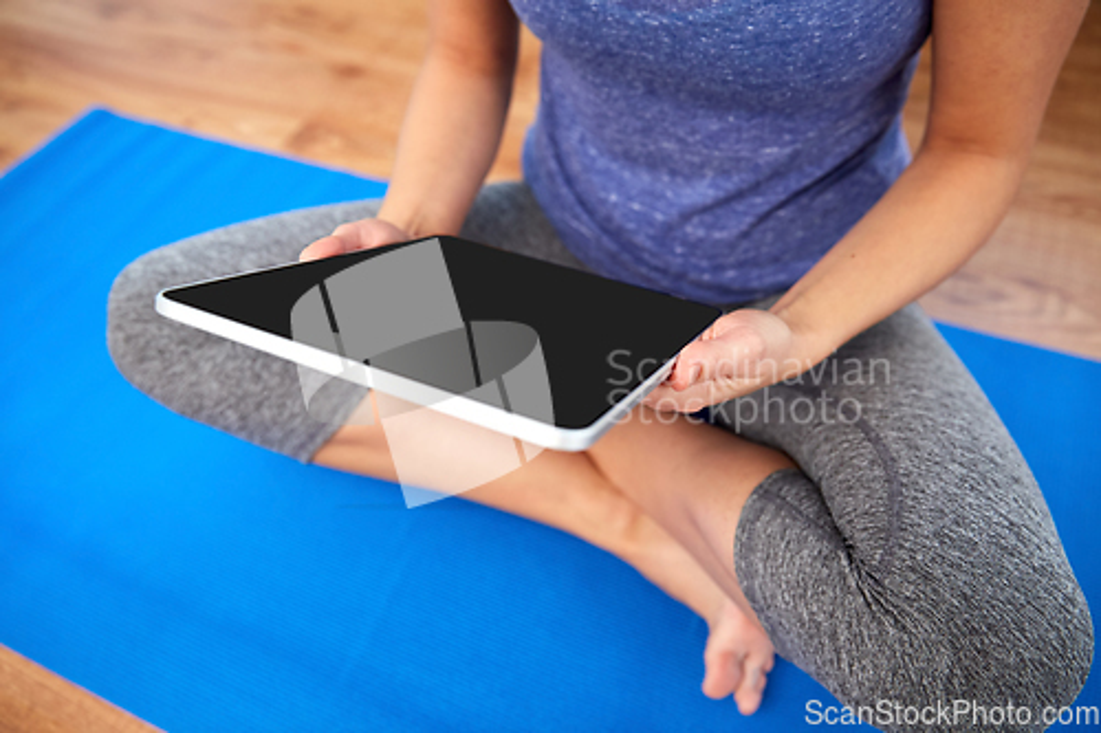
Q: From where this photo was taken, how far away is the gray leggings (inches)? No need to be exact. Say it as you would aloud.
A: Twenty-three inches
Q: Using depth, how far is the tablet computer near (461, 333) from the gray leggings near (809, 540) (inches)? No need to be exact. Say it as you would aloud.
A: Eight inches
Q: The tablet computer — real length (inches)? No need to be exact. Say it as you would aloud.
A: Nine inches
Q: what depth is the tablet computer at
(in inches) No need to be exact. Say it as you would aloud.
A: Twenty-one inches
